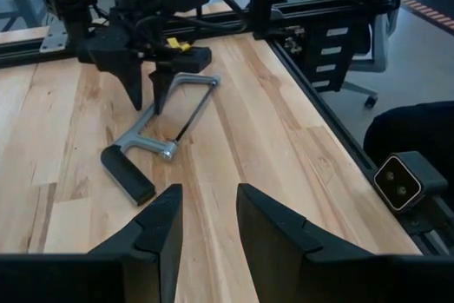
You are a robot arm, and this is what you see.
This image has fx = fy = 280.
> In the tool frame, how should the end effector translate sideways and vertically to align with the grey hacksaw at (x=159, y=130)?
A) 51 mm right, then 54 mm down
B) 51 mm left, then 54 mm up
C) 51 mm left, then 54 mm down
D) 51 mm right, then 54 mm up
C)
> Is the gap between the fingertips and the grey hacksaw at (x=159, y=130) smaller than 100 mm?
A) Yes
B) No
B)
